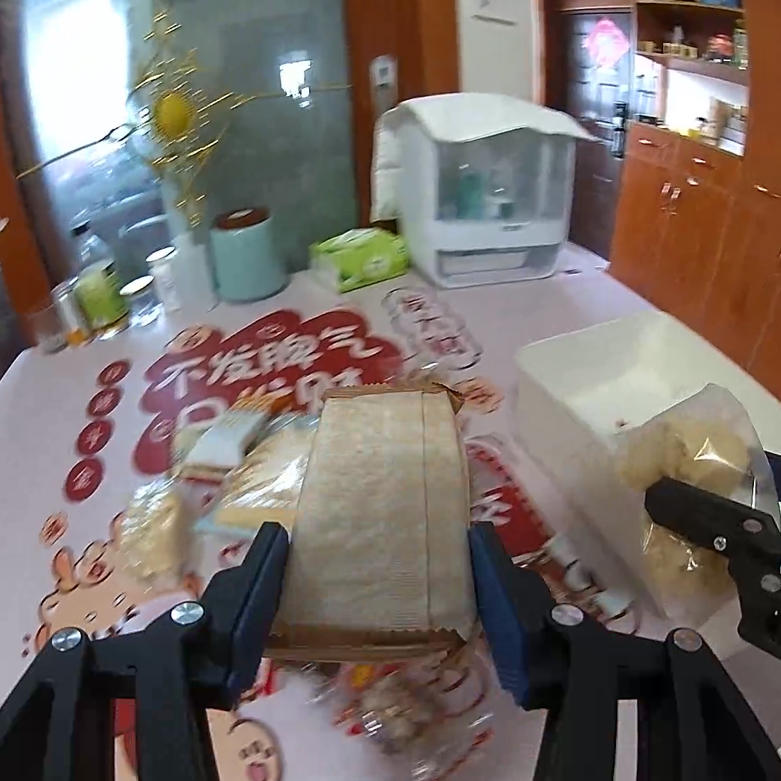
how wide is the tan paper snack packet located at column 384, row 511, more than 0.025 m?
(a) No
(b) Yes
(b)

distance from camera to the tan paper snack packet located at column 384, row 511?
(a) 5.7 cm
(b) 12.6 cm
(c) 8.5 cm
(b)

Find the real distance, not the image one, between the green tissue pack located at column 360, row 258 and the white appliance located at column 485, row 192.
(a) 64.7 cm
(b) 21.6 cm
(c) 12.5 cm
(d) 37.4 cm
(b)

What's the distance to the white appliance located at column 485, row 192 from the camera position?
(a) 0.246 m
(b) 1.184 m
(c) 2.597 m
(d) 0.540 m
(d)

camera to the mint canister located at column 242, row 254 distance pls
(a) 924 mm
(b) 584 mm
(b)

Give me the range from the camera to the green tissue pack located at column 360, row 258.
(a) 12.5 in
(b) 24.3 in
(b)

